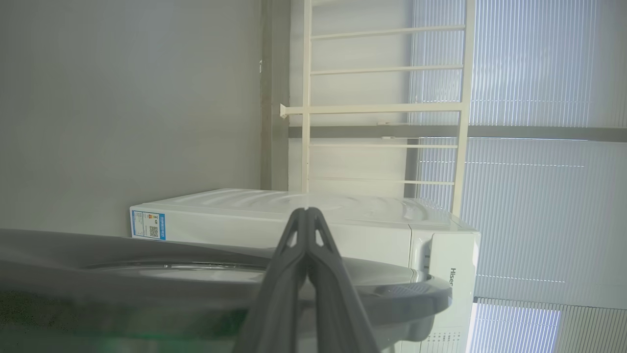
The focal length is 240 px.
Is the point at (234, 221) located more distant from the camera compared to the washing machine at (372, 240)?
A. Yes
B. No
A. Yes
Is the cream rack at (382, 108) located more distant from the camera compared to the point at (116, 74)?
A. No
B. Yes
B. Yes
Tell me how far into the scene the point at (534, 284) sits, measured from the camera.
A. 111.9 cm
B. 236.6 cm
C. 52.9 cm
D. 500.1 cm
A. 111.9 cm
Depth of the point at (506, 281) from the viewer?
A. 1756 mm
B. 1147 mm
B. 1147 mm
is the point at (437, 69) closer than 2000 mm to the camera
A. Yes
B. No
A. Yes
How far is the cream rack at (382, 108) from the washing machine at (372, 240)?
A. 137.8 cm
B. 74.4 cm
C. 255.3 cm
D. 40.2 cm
B. 74.4 cm
